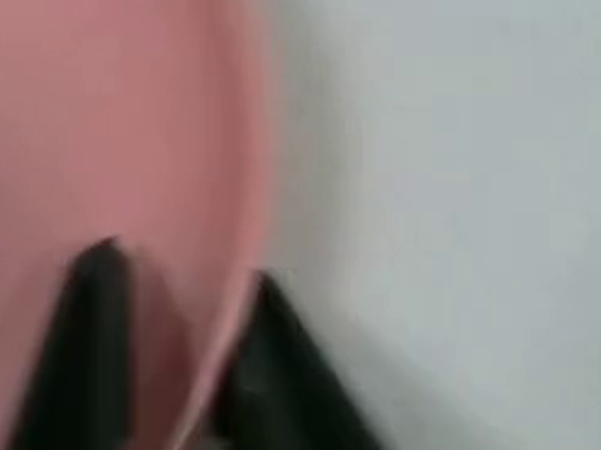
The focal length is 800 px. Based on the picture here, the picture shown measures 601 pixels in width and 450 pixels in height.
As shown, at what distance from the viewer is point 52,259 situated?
0.457 feet

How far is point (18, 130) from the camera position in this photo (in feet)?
0.475

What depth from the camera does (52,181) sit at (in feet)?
0.466

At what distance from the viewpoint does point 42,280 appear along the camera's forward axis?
5.45 inches
